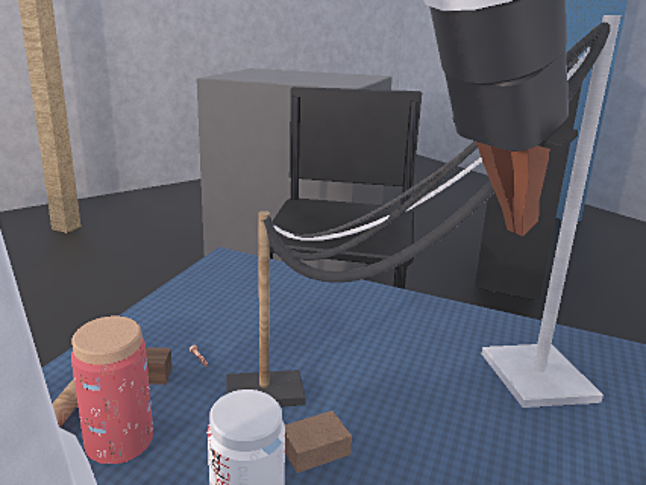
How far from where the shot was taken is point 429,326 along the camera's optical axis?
32.81 inches

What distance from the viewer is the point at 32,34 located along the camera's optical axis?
2.266 meters

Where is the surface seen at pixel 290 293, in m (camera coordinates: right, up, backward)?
(-0.057, -0.084, -0.903)

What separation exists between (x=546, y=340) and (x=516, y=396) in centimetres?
7.9

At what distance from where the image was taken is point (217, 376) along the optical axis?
69.5cm

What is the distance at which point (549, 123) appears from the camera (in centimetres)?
35.8

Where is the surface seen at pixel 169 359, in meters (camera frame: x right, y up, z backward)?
(-0.199, -0.151, -0.683)

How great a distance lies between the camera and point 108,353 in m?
0.500

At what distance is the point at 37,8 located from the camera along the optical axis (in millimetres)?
2209

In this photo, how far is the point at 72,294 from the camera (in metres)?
2.101

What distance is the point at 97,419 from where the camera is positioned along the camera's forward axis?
1.722ft

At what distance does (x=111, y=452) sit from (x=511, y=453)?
0.421 m

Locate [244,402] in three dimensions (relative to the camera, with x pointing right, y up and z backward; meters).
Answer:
(-0.073, -0.145, -0.495)

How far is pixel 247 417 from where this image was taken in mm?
478

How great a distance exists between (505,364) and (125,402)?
0.477m

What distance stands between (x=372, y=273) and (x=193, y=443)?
27.2 centimetres
